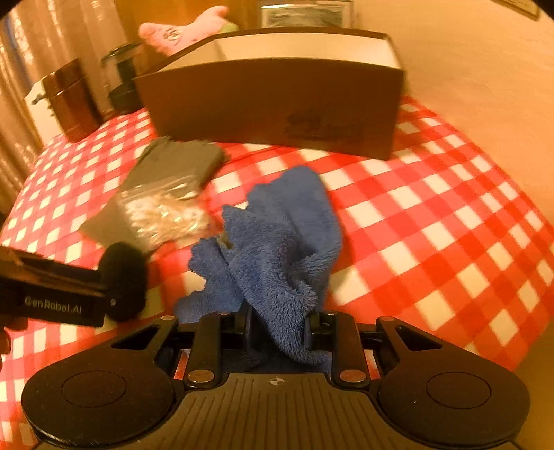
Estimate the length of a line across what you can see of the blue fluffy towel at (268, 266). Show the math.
Physical size ~ 9.3 cm
Edge pixels: (191, 258), (330, 273)
Apparent size = sqrt((330 - 191)**2 + (273 - 258)**2) = 140 px
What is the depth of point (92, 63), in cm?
42.6
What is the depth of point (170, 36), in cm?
41.6
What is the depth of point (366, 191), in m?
0.256
